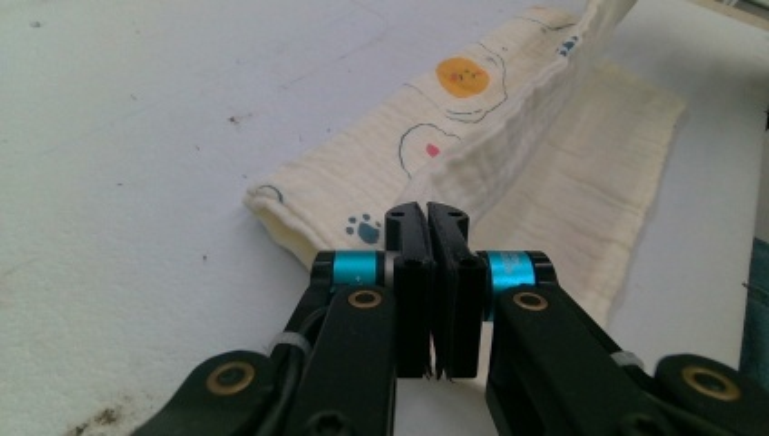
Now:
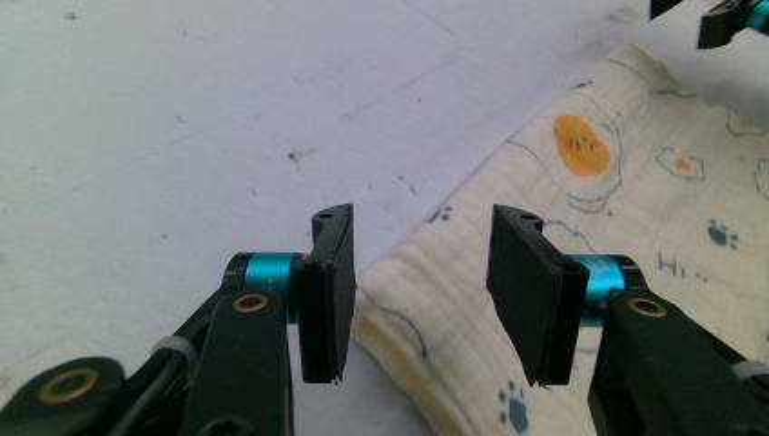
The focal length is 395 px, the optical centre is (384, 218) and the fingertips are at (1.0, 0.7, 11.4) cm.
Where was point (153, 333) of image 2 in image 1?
[112, 253]
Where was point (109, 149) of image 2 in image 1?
[72, 123]
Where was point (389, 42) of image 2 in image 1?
[323, 28]
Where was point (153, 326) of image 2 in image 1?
[108, 248]
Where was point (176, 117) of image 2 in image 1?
[131, 96]
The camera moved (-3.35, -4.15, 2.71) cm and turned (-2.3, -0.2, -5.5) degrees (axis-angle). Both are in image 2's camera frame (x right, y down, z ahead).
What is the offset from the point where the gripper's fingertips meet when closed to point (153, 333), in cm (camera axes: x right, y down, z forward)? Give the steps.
In image 1: (112, 253)
Lens distortion: small
With the camera's turn undone = (112, 253) rotated by (2.3, 0.2, 5.5) degrees = (113, 211)
Disparity in y = 211 - 333 = -122 px
Pixels from centre = 211 - 218 = -7 px
Depth = (focal length * move down - pixels from centre * move ahead) / disparity = (395 * (-4.15) - (-7) * 2.71) / (-122) = (-1639.25 - (-18.97)) / (-122) = -1620.28 / (-122) = 13.3 cm
Right of the camera = (x - centre x) * depth / focal length = (153 - 384) * 13.3 / 395 = -7.8 cm
Down from the camera = (y - centre y) * depth / focal length = (333 - 218) * 13.3 / 395 = 3.9 cm
From the fingertips = (right, down, depth) - fingertips = (-7.8, 3.9, 13.3) - (1.0, 0.7, 11.4) = (-8.8, 3.2, 1.9) cm
Between the fingers? no
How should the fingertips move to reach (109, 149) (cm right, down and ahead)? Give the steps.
In image 1: (72, 123)
Lens distortion: small
With the camera's turn undone = (72, 123) rotated by (2.3, 0.2, 5.5) degrees = (82, 77)
Disparity in y = 77 - 149 = -72 px
Pixels from centre = 77 - 218 = -141 px
Depth = (focal length * move down - pixels from centre * move ahead) / disparity = (395 * (-4.15) - (-141) * 2.71) / (-72) = (-1639.25 - (-382.11)) / (-72) = -1257.14 / (-72) = 17.5 cm
Right of the camera = (x - centre x) * depth / focal length = (109 - 384) * 17.5 / 395 = -12.2 cm
Down from the camera = (y - centre y) * depth / focal length = (149 - 218) * 17.5 / 395 = -3.1 cm
From the fingertips = (right, down, depth) - fingertips = (-12.2, -3.1, 17.5) - (1.0, 0.7, 11.4) = (-13.2, -3.8, 6.1) cm
Between the fingers? no
